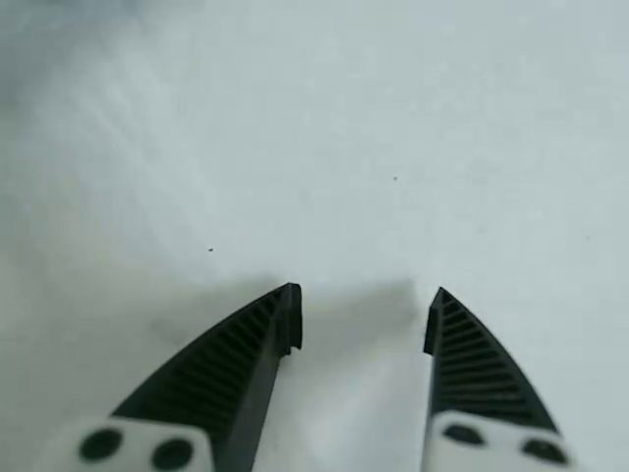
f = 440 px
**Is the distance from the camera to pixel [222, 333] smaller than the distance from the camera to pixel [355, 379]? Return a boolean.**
True

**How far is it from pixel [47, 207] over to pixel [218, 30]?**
Roughly 7.0 cm

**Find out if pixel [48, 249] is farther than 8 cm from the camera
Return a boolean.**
True

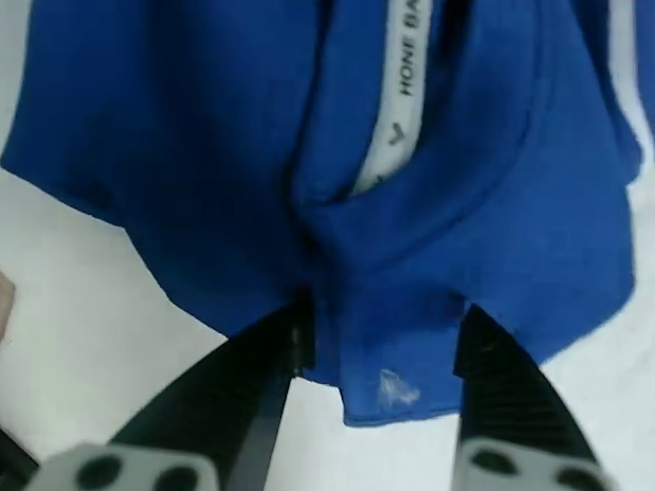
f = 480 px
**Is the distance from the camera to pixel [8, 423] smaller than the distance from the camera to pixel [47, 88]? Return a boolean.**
False

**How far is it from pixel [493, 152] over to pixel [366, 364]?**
Roughly 7.3 cm

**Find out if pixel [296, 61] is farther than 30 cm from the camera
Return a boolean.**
False

